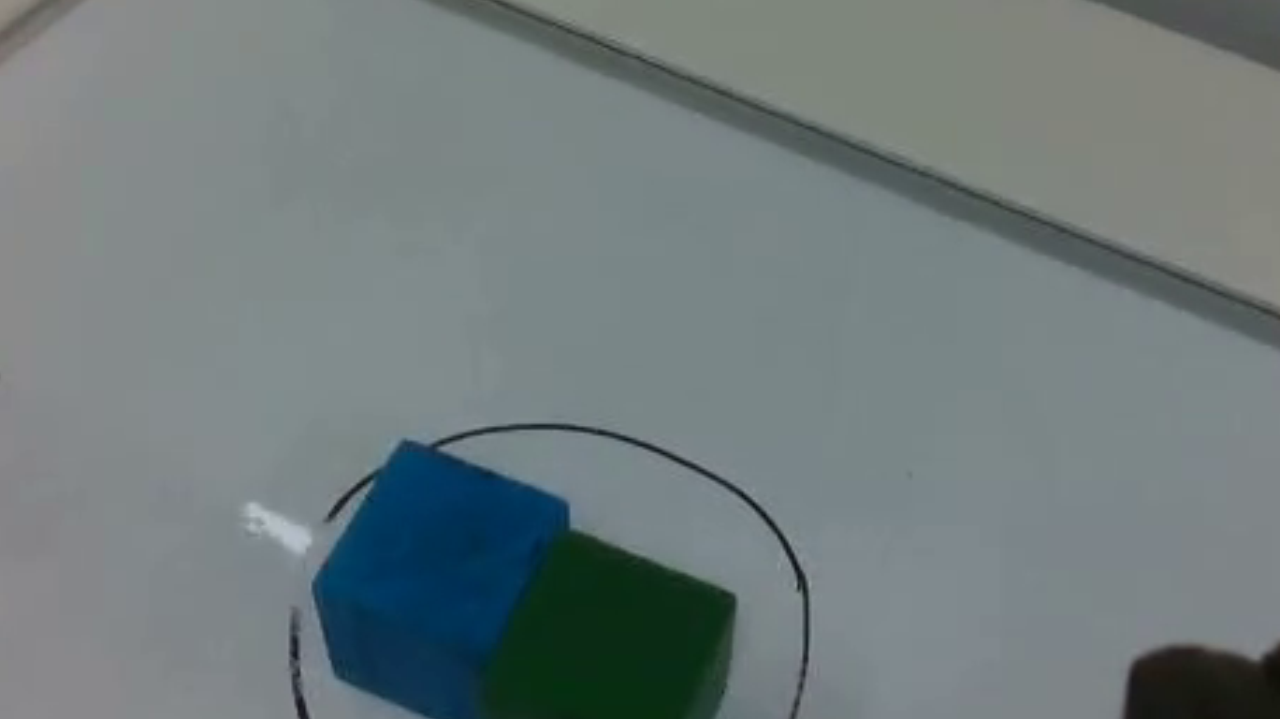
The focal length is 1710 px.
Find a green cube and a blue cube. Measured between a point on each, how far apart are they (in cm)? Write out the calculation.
Green cube: at (607, 675), depth: about 40.1 cm
Blue cube: at (444, 543), depth: about 42.5 cm
Gap in the image plane: about 4.9 cm
Depth gap = 42.5 - 40.1 = 2.4 cm
Distance = sqrt(gap in the image plane^2 + depth gap^2) = sqrt(4.9^2 + 2.4^2) = 5.5 cm
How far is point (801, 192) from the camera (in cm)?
58.2
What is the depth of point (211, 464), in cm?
50.6
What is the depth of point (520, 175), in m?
0.585
